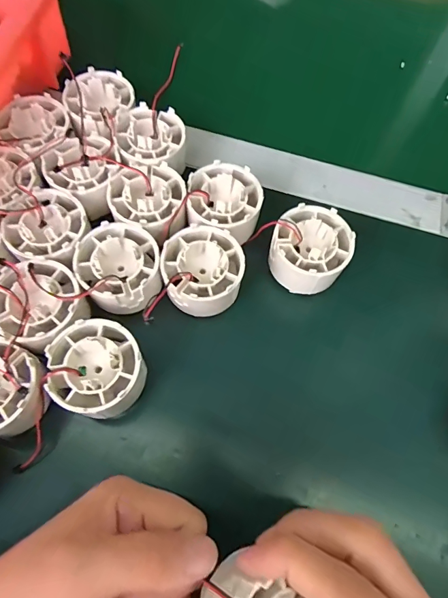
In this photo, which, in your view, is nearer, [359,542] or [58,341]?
[359,542]

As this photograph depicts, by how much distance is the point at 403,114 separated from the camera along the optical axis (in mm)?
698

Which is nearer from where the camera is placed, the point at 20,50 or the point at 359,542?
the point at 359,542

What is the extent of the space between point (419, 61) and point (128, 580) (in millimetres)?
770

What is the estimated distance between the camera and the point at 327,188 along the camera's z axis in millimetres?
323

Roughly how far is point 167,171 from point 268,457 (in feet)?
0.684

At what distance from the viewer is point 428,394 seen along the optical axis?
275mm

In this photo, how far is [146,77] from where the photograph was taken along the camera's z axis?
113.1 centimetres

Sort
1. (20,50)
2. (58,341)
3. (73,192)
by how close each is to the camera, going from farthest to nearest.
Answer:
1. (20,50)
2. (73,192)
3. (58,341)

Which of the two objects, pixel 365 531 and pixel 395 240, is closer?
pixel 365 531

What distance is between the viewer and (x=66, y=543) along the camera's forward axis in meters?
0.151

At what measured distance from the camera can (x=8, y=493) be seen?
23.4 centimetres

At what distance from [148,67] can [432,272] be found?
42.44 inches

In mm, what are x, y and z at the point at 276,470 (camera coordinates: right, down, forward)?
(35, 116, 274)

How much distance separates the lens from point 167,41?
3.559 ft

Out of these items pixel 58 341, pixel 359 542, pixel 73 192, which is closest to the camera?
pixel 359 542

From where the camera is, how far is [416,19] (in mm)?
600

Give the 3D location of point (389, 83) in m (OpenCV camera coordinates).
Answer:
(0.274, -0.358, 0.671)

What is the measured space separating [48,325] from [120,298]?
0.044 metres

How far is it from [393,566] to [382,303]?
0.181 metres

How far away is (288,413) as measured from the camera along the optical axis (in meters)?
0.283

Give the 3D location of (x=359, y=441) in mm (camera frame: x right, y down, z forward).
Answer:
(93, 98, 279)

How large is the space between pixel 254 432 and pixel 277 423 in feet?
0.056
